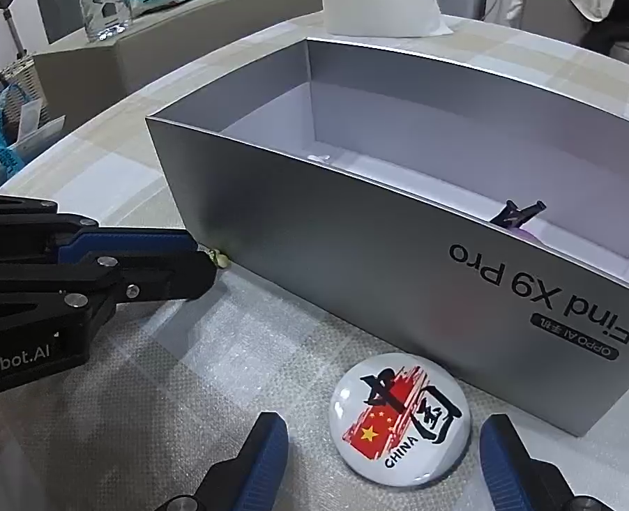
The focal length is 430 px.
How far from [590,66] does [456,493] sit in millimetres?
434

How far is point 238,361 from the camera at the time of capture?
0.145 m

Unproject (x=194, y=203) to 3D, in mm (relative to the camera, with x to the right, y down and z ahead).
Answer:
(-49, -22, 170)

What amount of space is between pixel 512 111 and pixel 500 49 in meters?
0.282

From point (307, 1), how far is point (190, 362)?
57.9cm

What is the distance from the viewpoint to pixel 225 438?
0.124 meters

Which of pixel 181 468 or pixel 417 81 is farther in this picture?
pixel 417 81

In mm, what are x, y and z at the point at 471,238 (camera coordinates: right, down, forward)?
(34, -4, 91)

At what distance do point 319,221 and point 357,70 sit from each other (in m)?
0.108

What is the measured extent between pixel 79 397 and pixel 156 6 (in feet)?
1.766

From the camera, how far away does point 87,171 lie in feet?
0.872

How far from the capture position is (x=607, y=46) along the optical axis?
0.780 m

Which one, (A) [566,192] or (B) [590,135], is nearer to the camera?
(B) [590,135]

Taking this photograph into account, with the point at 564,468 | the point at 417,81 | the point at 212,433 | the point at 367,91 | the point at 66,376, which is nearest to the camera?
the point at 564,468

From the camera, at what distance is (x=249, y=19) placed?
0.496m

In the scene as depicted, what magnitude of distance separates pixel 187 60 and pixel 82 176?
0.257m

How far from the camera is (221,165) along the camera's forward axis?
0.139m

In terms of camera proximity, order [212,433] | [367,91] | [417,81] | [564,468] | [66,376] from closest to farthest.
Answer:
[564,468] → [212,433] → [66,376] → [417,81] → [367,91]

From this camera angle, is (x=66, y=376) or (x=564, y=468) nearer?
(x=564, y=468)

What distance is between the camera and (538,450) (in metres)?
0.106

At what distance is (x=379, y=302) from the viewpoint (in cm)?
13.0

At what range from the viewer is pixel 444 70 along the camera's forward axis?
0.541 ft

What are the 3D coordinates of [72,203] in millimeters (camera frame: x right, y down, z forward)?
(-153, -37, 240)
